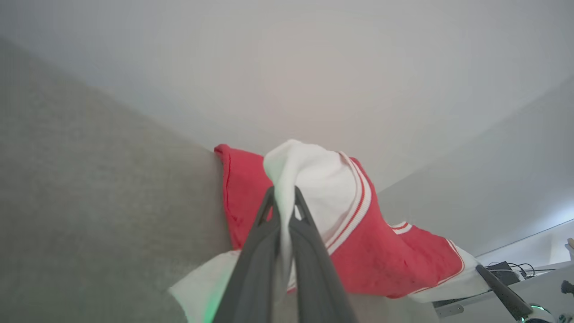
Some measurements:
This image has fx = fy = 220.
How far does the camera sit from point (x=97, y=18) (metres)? It's about 0.309 m away.
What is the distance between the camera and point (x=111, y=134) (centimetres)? It's about 20.7 cm away.
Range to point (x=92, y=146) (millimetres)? It's 187 mm away.
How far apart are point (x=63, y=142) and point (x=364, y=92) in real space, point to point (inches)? Estimated: 16.8 in.
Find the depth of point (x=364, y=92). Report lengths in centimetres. Approximately 41.8 cm.
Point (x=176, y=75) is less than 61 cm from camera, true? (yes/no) Yes.
